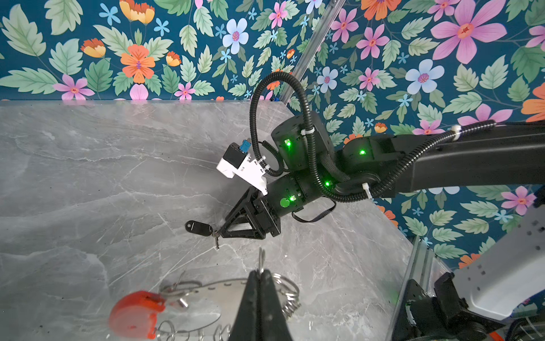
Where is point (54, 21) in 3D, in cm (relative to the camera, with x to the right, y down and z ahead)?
(-35.4, -24.5, 32.6)

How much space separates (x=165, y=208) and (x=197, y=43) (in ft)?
1.33

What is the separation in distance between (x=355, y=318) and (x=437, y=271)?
0.43m

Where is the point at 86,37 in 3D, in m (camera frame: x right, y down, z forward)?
(-0.334, -0.242, 0.364)

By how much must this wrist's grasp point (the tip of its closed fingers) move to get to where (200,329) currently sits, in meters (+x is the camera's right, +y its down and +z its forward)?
(-0.084, 0.155, 0.173)

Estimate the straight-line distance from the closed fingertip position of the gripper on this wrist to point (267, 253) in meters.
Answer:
0.30

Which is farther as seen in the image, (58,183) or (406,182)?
(58,183)

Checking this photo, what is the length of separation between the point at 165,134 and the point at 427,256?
0.86m

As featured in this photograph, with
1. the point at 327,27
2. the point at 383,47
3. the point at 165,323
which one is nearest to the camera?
the point at 165,323

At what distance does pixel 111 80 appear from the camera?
0.44 metres

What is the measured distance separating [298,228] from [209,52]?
0.51 meters

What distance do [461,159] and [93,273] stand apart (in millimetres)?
464

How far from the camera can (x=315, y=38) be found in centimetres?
73.6

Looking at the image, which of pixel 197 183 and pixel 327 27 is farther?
pixel 327 27

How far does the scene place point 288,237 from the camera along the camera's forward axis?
16.81 inches

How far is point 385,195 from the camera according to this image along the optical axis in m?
0.24

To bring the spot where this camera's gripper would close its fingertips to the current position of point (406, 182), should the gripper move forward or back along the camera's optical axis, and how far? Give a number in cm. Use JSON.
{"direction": "forward", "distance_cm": 13.4}

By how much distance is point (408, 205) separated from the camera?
67.1 centimetres

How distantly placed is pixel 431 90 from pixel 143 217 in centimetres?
80.1

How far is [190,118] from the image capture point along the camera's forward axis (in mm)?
522

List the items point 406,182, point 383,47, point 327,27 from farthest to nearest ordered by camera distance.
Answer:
1. point 327,27
2. point 383,47
3. point 406,182

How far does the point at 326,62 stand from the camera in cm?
74.9

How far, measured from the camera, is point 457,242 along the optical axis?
1.973 ft

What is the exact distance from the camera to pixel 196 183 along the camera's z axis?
0.41m

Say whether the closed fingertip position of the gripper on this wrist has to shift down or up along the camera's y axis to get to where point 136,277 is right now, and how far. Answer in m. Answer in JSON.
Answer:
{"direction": "down", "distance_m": 0.088}

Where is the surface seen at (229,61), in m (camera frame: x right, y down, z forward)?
(-0.099, -0.324, 0.596)
